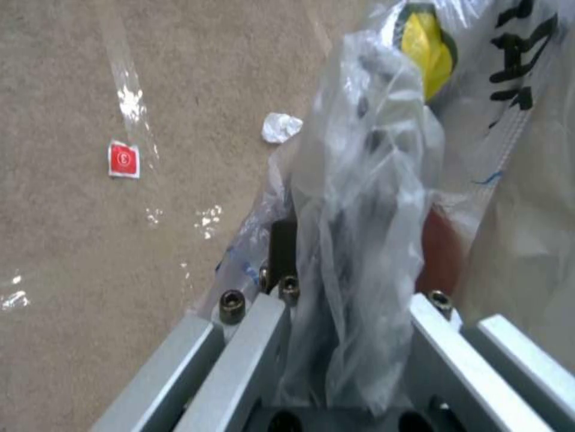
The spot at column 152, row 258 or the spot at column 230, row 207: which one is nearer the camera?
Going with the spot at column 152, row 258.

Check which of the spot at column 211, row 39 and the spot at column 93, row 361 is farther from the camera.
The spot at column 211, row 39, it's more distant.

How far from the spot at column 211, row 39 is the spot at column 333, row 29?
Approximately 401 millimetres.

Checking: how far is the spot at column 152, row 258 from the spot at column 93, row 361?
Just about 130 millimetres.

